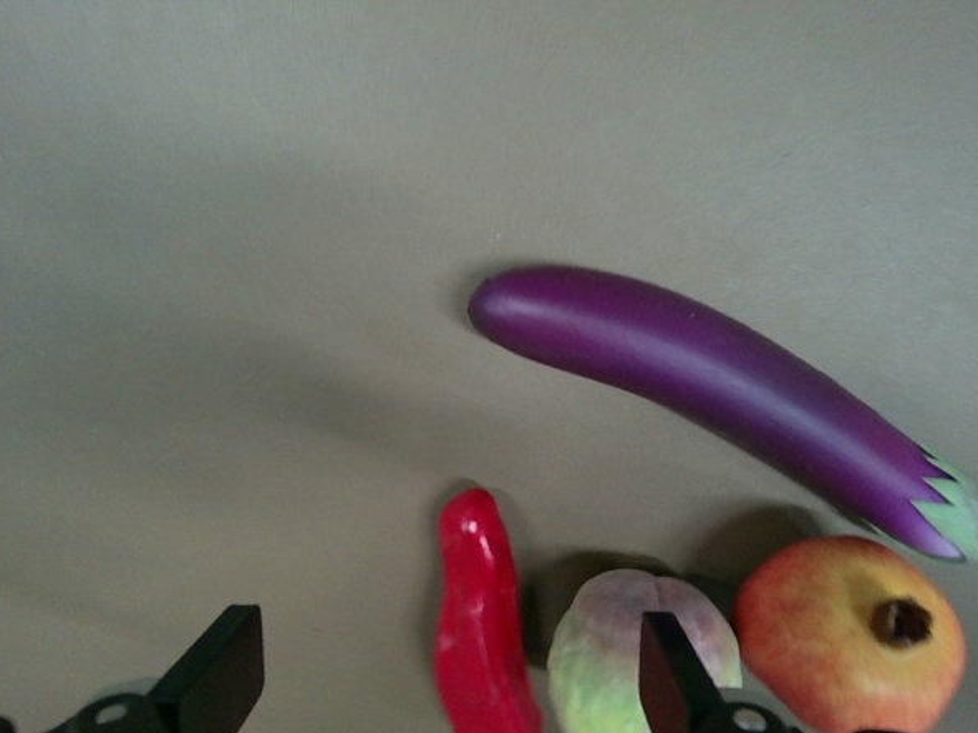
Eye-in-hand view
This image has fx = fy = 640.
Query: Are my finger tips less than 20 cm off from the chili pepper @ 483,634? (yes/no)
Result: yes
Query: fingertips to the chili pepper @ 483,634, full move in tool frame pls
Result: right: 0.6 cm, down: 3.8 cm and forward: 9.2 cm
